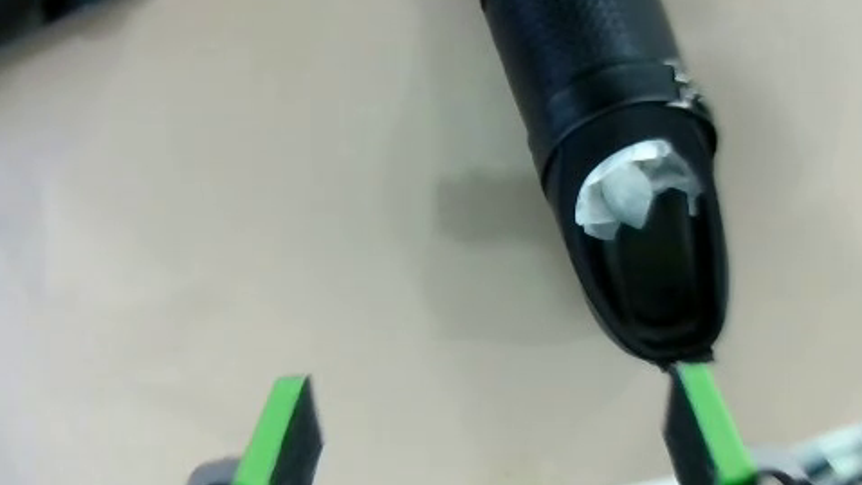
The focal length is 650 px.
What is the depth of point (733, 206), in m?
0.350
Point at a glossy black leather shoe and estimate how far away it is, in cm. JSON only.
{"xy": [621, 132], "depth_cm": 25.9}
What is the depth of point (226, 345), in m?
0.396
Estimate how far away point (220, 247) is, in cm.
38.3
